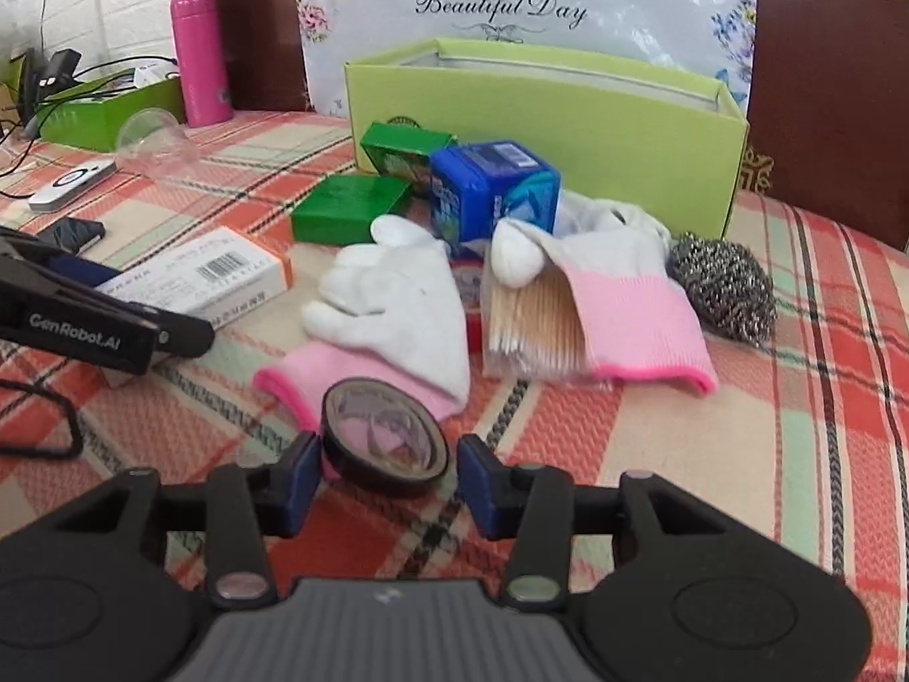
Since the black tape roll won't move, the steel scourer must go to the left in the image to meet it.
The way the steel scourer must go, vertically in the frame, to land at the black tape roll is down.
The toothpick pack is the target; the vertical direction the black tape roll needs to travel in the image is up.
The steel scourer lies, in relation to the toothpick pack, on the right side of it in the image.
